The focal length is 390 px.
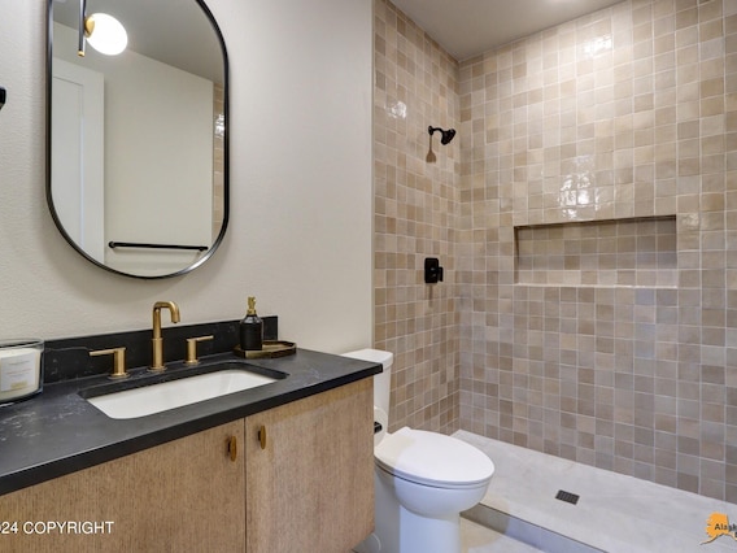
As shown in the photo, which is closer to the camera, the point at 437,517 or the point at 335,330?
the point at 437,517

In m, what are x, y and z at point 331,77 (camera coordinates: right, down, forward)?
(-0.17, -0.93, 1.85)

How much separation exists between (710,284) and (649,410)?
28.4 inches

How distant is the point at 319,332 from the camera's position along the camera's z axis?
1.80 metres

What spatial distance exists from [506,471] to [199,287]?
189 centimetres

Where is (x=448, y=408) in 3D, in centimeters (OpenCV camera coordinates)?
(54, 88, 261)

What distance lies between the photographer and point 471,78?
105 inches

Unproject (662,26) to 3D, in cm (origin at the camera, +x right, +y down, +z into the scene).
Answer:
(154, -131, 199)

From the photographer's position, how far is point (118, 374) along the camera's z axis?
1.14m

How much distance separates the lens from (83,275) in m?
1.15

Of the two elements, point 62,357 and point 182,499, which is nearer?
point 182,499

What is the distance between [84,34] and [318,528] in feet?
4.98

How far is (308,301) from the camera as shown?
5.73 ft

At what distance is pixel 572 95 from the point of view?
7.44 ft

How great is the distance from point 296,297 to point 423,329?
38.5 inches

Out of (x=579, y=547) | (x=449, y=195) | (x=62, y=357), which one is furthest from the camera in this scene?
(x=449, y=195)

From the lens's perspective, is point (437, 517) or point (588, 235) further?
point (588, 235)

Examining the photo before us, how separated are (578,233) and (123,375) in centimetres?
236

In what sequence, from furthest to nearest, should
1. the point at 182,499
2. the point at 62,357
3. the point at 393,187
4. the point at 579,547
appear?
the point at 393,187 > the point at 579,547 > the point at 62,357 > the point at 182,499

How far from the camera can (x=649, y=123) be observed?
203cm

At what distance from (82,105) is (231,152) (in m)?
0.44

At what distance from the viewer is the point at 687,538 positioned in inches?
63.6

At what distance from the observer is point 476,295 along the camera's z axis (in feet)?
8.67
